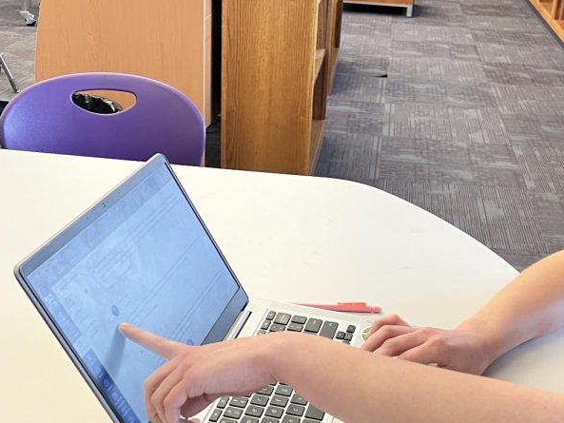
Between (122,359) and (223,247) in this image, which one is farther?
(223,247)

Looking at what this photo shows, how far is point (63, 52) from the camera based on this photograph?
2824mm

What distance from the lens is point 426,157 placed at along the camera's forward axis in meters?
3.54

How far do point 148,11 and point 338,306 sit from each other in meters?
2.00

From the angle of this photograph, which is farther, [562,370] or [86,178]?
[86,178]

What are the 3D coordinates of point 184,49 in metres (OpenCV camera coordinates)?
(-0.34, -0.56, 2.74)

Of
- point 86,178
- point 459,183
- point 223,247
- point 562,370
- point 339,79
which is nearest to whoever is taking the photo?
point 562,370

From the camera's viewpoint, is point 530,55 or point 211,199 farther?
point 530,55

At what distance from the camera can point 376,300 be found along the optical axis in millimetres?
981

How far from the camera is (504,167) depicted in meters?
3.45

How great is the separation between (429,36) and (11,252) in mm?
5184

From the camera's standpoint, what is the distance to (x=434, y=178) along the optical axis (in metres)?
3.30

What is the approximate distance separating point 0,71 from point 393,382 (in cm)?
442

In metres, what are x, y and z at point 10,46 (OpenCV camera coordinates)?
(-1.77, -1.08, 5.16)

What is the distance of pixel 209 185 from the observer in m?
1.32

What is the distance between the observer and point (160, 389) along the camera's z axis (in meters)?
0.66

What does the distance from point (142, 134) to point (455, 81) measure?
3414 millimetres

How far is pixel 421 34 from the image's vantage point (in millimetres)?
5910

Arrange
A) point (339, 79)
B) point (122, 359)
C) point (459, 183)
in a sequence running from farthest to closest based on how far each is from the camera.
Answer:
point (339, 79)
point (459, 183)
point (122, 359)

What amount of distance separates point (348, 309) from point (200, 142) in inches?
33.5

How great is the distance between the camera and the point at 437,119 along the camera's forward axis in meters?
4.08

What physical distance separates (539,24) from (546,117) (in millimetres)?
2563

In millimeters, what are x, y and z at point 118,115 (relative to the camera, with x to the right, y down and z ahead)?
(-354, -206, 1694)
